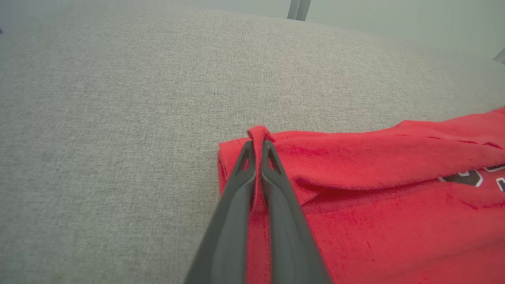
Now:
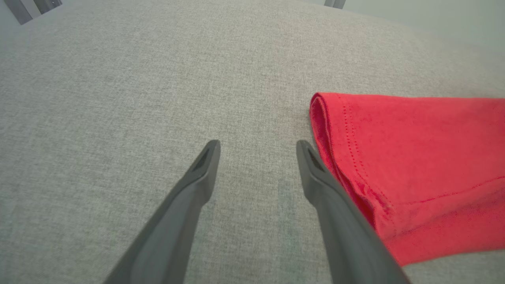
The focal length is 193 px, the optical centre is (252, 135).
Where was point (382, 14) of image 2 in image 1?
[345, 17]
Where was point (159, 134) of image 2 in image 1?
[117, 230]
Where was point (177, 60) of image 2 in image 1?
[132, 117]
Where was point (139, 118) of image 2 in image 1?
[91, 211]
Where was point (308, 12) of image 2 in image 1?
[275, 32]
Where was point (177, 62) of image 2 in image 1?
[132, 120]
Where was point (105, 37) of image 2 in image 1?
[42, 93]
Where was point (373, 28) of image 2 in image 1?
[342, 45]
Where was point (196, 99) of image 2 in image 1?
[160, 172]
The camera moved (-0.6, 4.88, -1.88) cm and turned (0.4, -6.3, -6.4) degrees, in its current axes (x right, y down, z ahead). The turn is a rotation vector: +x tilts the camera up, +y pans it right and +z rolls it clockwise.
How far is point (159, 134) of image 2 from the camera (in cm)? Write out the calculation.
In image 1: (117, 230)
Lens distortion: small
Corrected for the turn = (117, 230) rotated by (-0.4, 6.3, 6.4) degrees = (137, 212)
Parallax in y = 212 - 134 = 78 px
Pixels from centre = 212 - 135 = 77 px
Depth = (focal length * move down - pixels from centre * move ahead) / parallax = (193 * 4.88 - 77 * (-1.88)) / 78 = (941.84 - (-144.76)) / 78 = 1086.6 / 78 = 13.9 cm
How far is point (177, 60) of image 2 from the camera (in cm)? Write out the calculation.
In image 1: (132, 117)
Lens distortion: small
Corrected for the turn = (132, 117) rotated by (-0.4, 6.3, 6.4) degrees = (162, 108)
Parallax in y = 108 - 60 = 48 px
Pixels from centre = 108 - 135 = -27 px
Depth = (focal length * move down - pixels from centre * move ahead) / parallax = (193 * 4.88 - (-27) * (-1.88)) / 48 = (941.84 - 50.76) / 48 = 891.08 / 48 = 18.6 cm
